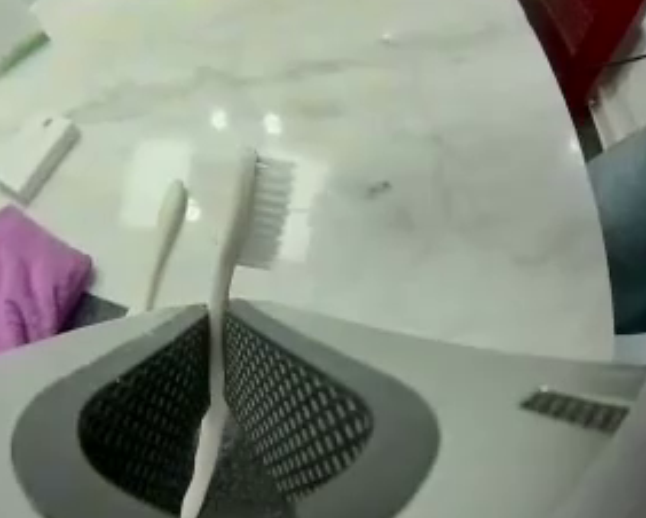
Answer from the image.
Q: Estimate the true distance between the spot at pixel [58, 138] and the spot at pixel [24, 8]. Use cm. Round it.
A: around 20 cm
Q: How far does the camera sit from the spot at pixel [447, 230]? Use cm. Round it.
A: around 20 cm
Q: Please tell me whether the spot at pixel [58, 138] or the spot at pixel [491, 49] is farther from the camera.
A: the spot at pixel [491, 49]
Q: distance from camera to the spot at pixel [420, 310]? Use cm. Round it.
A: around 19 cm
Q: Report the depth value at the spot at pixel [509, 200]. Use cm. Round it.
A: around 21 cm
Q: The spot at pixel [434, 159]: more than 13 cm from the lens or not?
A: yep
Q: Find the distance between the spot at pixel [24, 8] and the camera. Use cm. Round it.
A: around 20 cm
